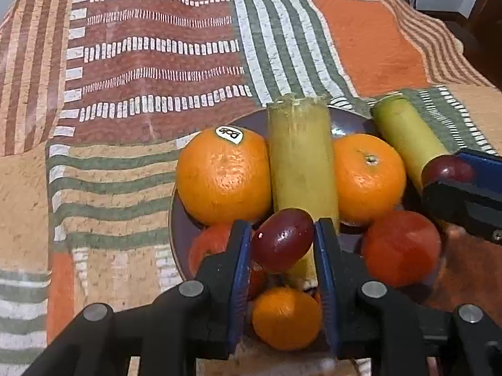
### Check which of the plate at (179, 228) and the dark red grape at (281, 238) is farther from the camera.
The plate

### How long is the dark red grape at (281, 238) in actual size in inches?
1.1 inches

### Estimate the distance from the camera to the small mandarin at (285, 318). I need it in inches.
5.7 inches

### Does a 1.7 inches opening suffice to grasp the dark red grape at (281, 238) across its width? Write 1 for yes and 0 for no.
1

